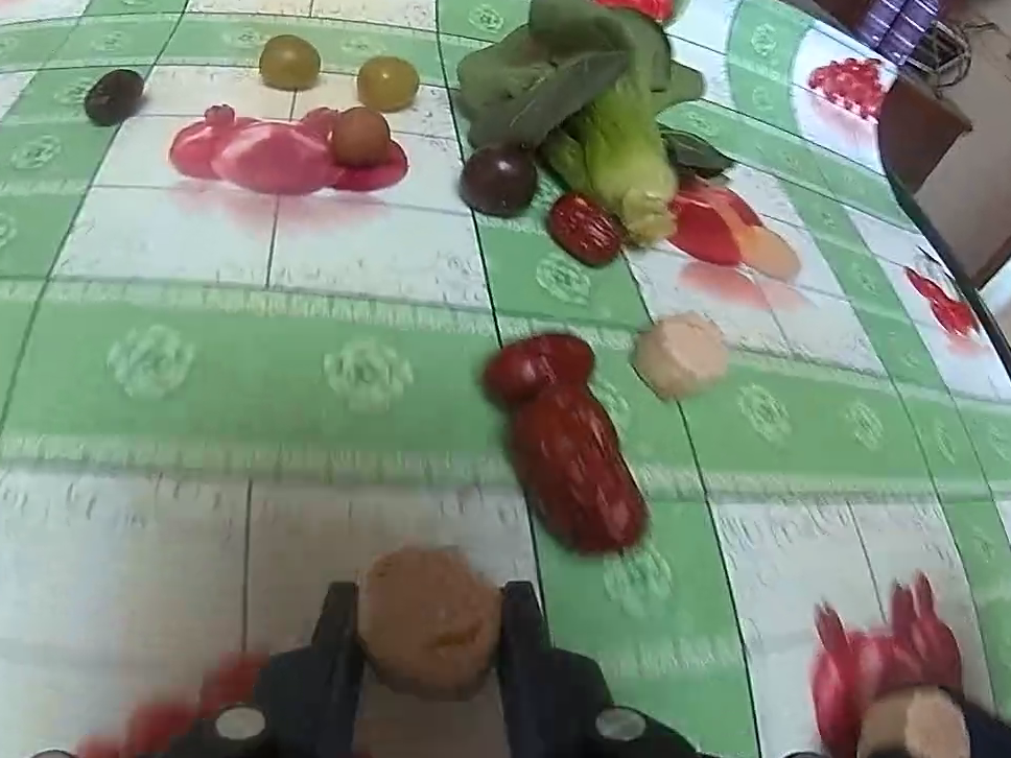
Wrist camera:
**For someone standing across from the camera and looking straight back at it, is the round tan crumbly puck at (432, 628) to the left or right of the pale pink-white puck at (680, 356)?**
Right

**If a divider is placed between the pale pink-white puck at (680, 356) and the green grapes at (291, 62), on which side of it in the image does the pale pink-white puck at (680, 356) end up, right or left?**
Right

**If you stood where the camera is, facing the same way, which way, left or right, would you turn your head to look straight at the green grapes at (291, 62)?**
Left

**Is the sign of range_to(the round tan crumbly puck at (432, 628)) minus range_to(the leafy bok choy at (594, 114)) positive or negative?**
Negative

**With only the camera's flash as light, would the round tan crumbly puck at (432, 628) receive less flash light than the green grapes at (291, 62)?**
No

